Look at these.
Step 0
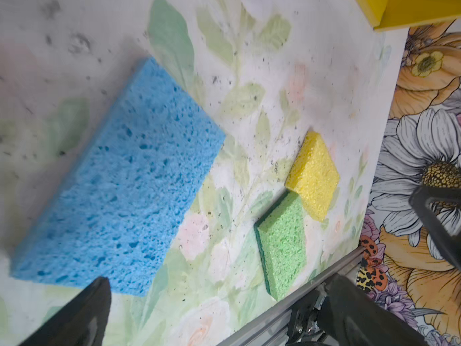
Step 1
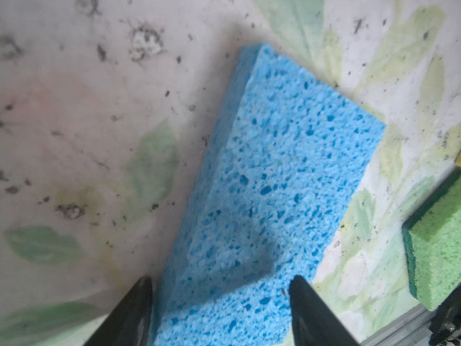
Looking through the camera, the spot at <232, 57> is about 7.9 cm away.
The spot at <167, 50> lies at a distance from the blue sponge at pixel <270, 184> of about 5.6 cm.
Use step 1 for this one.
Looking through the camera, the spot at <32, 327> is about 8.2 cm away.
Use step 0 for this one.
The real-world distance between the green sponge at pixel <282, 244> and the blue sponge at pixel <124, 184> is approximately 20.1 cm.
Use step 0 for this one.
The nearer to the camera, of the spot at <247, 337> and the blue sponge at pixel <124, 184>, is the blue sponge at pixel <124, 184>.
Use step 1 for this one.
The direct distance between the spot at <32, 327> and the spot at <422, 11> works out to 21.2 cm.
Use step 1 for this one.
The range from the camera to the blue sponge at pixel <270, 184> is 8.6 cm.
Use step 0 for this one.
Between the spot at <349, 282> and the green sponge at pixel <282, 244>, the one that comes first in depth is the spot at <349, 282>.
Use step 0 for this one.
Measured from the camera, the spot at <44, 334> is 6.5 cm away.
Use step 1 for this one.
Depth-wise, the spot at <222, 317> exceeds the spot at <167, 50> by 3.0 cm.
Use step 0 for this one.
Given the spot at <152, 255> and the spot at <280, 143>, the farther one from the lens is the spot at <280, 143>.
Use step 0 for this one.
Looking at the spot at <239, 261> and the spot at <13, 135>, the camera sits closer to the spot at <13, 135>.
